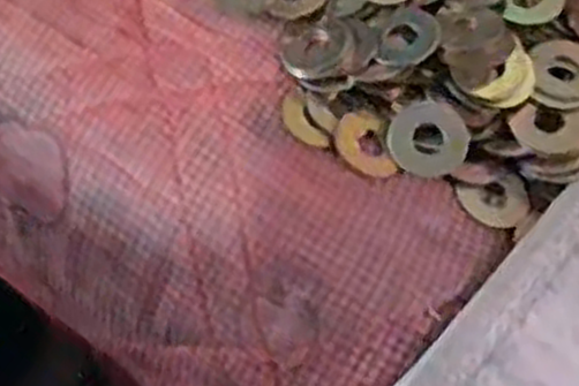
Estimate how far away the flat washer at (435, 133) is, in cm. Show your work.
Endpoints: (385, 139), (470, 139)
True span: about 2.8 cm
Span in the image = 470 - 385 = 85 px
Focal length: about 870 px
Distance = focal length * true span / span in the image = 870 * 2.8 / 85 = 28.7 cm
